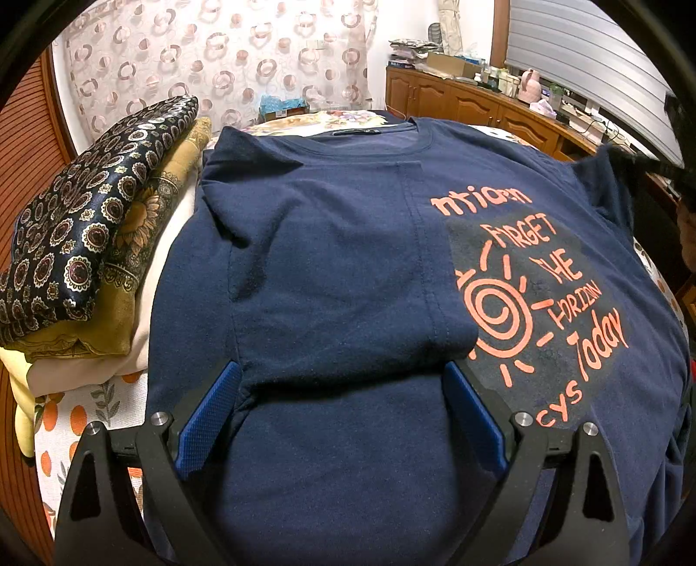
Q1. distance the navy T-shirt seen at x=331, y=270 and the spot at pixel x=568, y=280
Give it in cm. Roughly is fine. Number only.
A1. 16

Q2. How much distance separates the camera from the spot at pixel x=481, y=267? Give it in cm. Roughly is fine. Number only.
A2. 15

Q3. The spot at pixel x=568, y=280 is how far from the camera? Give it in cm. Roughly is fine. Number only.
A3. 14

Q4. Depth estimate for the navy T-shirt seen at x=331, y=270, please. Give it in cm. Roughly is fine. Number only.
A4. 14

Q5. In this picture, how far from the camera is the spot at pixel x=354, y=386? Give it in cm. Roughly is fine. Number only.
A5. 11

